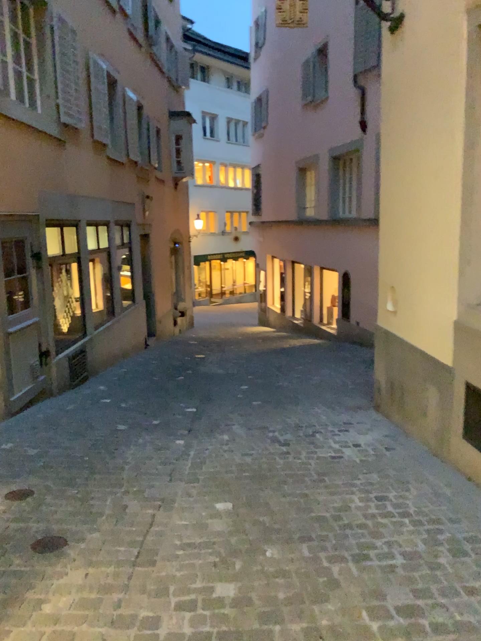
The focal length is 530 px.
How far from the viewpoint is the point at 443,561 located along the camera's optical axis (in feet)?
8.09

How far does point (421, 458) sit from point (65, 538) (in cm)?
248

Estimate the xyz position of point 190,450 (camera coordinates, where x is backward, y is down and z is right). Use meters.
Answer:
(-4.22, 1.10, -0.39)

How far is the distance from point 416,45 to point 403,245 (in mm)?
1531

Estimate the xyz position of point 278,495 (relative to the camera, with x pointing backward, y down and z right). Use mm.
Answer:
(-3281, 1133, 240)

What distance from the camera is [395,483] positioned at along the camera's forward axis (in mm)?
3395

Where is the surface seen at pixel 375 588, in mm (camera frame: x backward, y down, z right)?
(-2264, 1179, 584)

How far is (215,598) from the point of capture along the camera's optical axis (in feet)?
7.32

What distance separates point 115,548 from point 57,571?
1.01 ft

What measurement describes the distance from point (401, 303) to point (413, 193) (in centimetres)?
95

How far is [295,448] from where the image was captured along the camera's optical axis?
13.7 feet

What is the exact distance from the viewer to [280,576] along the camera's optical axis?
238 cm

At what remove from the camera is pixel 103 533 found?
2865mm

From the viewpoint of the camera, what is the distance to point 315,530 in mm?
2799

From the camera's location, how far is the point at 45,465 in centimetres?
388

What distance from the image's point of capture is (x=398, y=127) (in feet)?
14.6

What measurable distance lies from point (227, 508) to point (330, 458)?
108 cm
